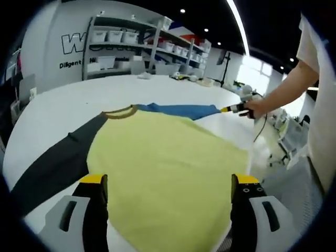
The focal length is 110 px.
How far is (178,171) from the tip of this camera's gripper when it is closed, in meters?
0.096

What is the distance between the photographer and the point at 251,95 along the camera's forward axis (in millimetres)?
390

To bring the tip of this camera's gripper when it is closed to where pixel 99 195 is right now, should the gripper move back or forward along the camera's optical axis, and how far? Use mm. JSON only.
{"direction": "back", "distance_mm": 65}

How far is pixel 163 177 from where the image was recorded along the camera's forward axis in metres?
0.192

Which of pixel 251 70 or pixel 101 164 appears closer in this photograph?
pixel 101 164

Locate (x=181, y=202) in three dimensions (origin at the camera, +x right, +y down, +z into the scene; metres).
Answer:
(0.019, 0.128, 0.153)

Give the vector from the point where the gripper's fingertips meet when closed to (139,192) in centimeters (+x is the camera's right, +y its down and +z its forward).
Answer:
(-4.8, 5.9, 3.2)

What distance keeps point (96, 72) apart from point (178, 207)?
2173mm

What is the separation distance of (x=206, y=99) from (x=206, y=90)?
38.3cm

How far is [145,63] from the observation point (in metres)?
2.613

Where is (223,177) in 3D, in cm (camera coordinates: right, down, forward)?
(11.9, 11.5, 20.9)

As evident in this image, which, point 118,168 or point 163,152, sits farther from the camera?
point 163,152

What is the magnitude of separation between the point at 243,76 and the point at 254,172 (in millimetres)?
4977

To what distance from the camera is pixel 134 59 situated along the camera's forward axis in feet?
6.623

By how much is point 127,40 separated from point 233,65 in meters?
5.097

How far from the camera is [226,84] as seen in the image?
2.857 meters

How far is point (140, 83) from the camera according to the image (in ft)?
2.517

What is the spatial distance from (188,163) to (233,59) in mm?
6175

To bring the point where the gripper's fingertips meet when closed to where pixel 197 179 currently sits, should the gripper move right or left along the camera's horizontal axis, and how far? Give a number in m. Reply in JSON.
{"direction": "right", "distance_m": 0.056}

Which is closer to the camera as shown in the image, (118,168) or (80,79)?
(118,168)

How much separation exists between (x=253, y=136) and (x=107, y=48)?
2920 millimetres

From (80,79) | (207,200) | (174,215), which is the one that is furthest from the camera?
(80,79)

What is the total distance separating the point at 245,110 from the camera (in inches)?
16.76

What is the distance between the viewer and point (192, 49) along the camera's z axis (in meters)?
3.694

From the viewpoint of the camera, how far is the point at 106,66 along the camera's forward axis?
69.04 inches

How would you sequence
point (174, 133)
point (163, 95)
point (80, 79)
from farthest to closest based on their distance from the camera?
point (80, 79) > point (163, 95) > point (174, 133)

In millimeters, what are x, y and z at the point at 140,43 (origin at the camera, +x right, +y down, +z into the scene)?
(-795, -2194, 2304)
